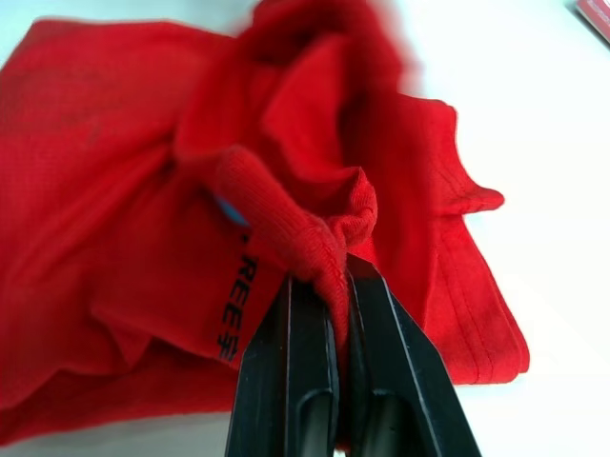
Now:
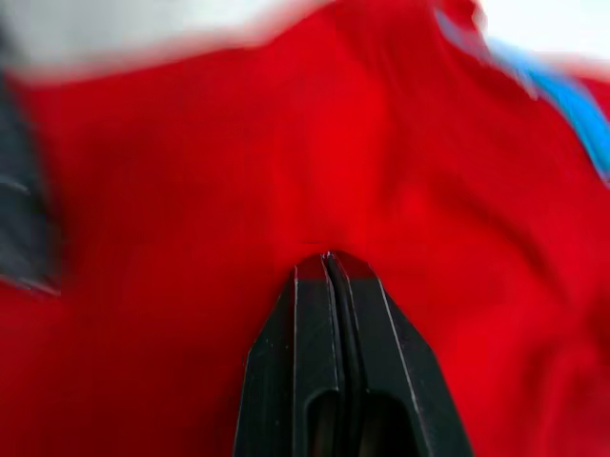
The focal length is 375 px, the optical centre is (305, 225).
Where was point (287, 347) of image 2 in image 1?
on the gripper
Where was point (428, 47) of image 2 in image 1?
[447, 131]
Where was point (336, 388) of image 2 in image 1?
on the gripper
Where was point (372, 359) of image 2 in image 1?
on the gripper
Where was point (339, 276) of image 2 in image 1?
on the gripper
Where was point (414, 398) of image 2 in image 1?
on the gripper
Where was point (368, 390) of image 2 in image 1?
on the gripper
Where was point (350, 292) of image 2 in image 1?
on the gripper
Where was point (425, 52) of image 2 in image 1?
[443, 133]
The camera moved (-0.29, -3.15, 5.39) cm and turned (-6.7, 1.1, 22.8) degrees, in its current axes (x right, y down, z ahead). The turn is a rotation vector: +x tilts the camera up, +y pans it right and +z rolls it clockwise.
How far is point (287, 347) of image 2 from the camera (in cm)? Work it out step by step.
In image 1: it moves with the camera, so can't triangulate
Depth ≈ 6.2 cm
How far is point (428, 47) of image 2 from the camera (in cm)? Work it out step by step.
In image 1: (447, 131)
Lens distortion: small
Corrected for the turn = (447, 131) rotated by (6.7, -1.1, -22.8) degrees = (387, 36)
Shift in x = 387 − 428 = -41 px
Pixels from centre = 387 − 305 = 82 px
Depth = (focal length × move right − pixels from centre × move ahead) / shift = (375 × (-0.29) − 82 × 5.39) / (-41) = (-108.75 − 441.98) / (-41) = -550.73 / (-41) = 13.4 cm
